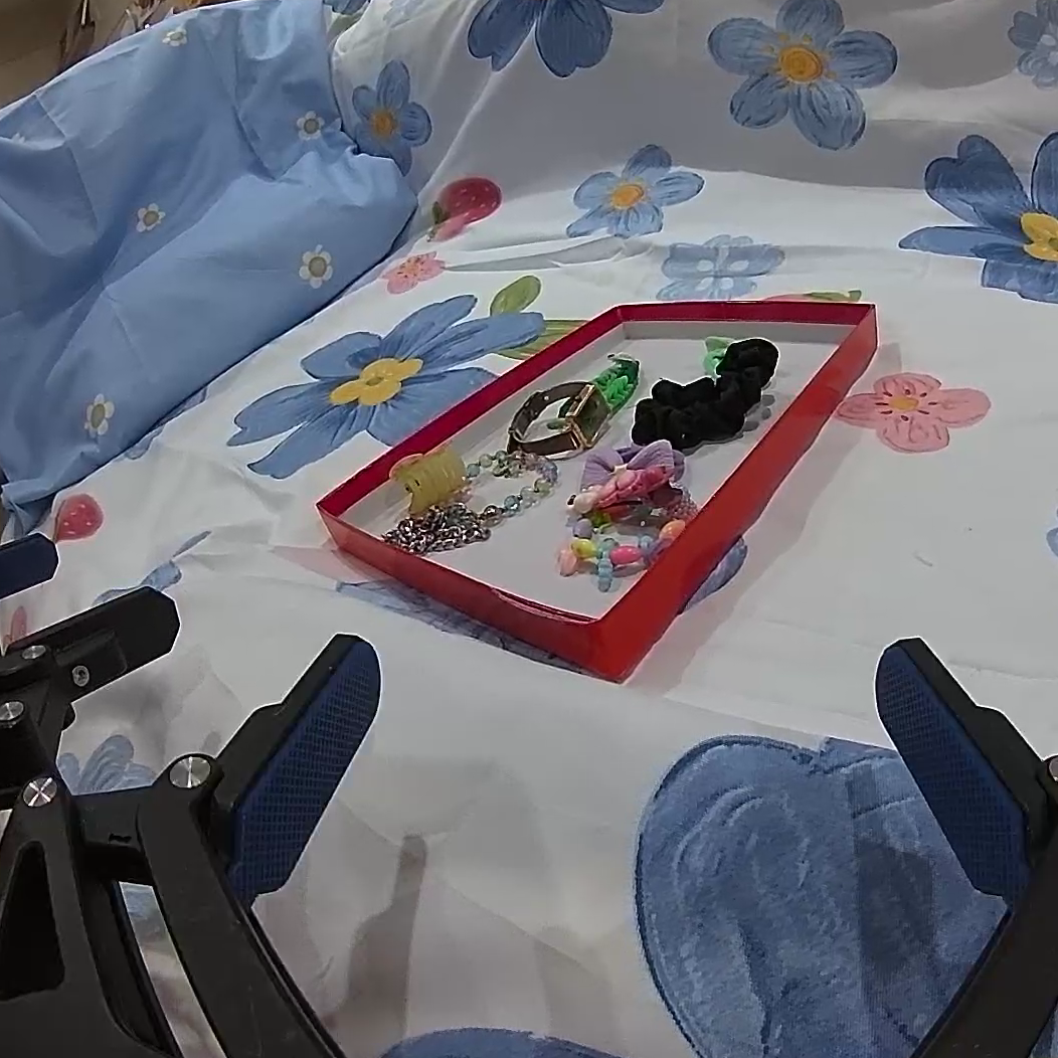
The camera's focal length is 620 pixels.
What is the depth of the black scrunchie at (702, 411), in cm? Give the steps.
Real span: about 8.4 cm
Edges: (633, 440), (774, 369)
Span in pixels = sqrt((774 - 633)^2 + (440 - 369)^2) = 158 px
Depth = focal length * real span / span in pixels = 620 * 8.4 / 158 = 33.0 cm
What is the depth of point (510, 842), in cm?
13.1
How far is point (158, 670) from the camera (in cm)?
17.4
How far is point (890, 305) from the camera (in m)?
0.395
